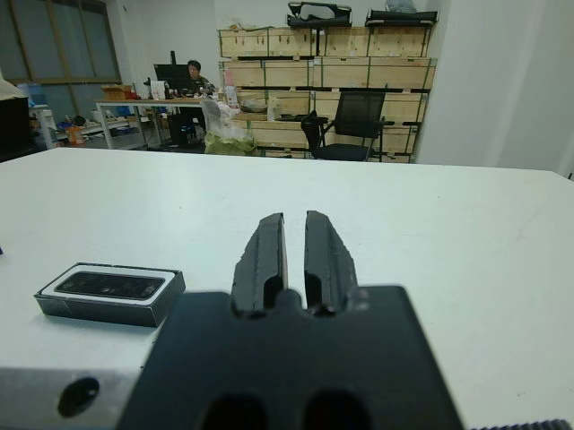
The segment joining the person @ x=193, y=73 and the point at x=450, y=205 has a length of 12.8 feet.
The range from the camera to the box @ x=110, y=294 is 0.7 feet.
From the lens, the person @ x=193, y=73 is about 11.2 feet away.
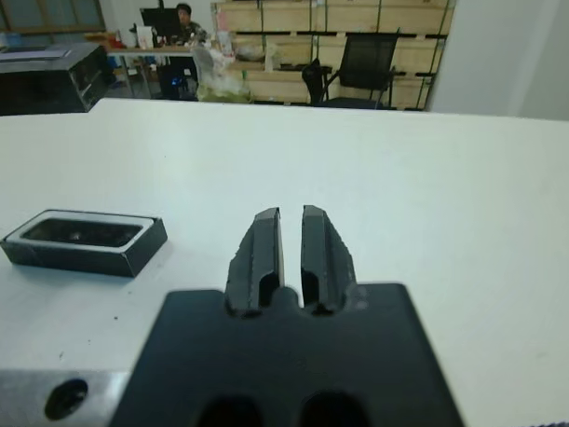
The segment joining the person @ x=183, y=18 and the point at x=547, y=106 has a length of 12.3 feet.
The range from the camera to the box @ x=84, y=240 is 0.7 feet.
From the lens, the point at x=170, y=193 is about 1.0 feet away.
